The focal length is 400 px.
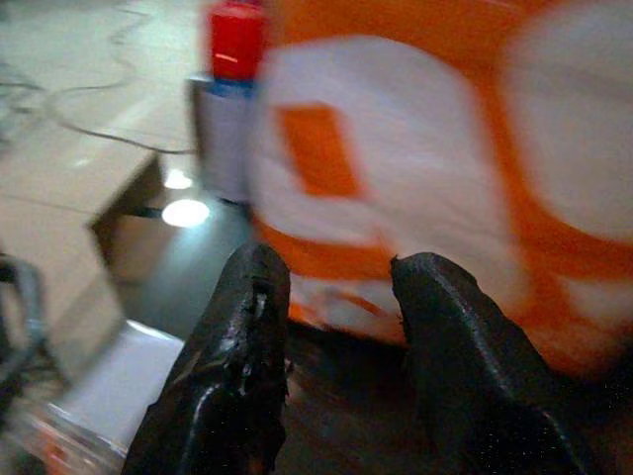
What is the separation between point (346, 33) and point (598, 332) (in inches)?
8.70

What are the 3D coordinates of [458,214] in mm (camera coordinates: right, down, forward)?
(75, -10, 212)

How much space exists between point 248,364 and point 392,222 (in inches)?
7.13

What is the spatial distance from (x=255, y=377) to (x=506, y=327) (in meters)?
0.04

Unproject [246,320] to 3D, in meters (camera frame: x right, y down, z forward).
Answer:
(-0.011, 0.014, 0.066)

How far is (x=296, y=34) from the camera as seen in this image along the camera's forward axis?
207 millimetres

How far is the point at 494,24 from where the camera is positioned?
0.16 meters

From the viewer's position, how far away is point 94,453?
0.26 m

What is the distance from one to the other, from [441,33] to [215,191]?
0.34 m

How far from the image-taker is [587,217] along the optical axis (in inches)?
7.44

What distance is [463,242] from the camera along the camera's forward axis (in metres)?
0.22

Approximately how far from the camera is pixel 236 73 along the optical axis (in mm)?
346

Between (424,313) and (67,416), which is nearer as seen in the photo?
(424,313)

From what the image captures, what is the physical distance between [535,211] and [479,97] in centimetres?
6.3

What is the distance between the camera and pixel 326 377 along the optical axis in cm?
31.6

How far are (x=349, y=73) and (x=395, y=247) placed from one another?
10.3cm

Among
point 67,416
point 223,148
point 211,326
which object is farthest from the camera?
point 223,148

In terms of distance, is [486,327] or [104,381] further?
[104,381]

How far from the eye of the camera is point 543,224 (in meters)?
0.20

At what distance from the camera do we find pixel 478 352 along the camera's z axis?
63 mm

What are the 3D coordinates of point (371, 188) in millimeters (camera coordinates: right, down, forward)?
(31, -25, 226)

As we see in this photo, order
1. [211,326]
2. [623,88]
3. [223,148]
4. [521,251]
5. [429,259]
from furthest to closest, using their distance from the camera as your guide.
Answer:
[223,148] > [521,251] > [623,88] > [429,259] > [211,326]

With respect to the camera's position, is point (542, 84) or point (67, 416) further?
point (67, 416)
